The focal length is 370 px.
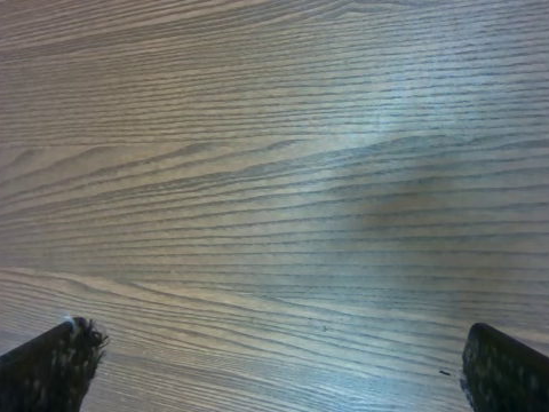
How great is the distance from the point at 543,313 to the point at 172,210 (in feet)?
0.90

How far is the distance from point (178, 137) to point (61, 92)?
128mm

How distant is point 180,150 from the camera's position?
11.74 inches

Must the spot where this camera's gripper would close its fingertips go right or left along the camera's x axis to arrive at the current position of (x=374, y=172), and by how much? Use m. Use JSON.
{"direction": "right", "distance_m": 0.065}

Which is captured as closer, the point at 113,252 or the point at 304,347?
the point at 304,347

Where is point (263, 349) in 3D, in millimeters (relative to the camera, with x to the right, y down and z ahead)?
(-8, 115, 297)

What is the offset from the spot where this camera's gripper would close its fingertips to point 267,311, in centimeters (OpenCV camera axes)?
(-0.8, 4.9, 19.7)

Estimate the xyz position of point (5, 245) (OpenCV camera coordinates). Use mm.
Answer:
(-276, 40, 386)

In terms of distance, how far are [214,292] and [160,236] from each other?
66 millimetres

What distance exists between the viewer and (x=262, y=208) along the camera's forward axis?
28.0 centimetres

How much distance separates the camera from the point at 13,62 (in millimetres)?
347

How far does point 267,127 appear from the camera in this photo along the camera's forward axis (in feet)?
0.89

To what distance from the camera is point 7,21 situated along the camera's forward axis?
34.3 cm

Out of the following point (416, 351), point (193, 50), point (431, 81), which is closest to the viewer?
point (431, 81)

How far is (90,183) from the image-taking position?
1.099ft

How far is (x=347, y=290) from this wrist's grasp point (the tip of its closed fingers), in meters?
0.18

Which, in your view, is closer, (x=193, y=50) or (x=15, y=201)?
(x=193, y=50)

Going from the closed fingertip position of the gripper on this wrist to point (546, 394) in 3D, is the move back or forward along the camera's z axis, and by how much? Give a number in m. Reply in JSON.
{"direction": "back", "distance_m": 0.030}

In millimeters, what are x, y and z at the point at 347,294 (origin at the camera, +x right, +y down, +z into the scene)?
(53, 64, 267)

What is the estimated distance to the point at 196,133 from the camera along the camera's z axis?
0.955 ft

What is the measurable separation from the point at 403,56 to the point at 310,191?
0.11 m

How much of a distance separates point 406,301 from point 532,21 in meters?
0.19

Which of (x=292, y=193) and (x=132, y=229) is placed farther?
(x=132, y=229)

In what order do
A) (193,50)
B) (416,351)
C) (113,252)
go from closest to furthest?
(416,351) → (193,50) → (113,252)

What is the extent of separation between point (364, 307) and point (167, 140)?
199mm

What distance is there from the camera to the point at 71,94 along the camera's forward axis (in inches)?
12.93

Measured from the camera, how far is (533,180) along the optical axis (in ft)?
0.71
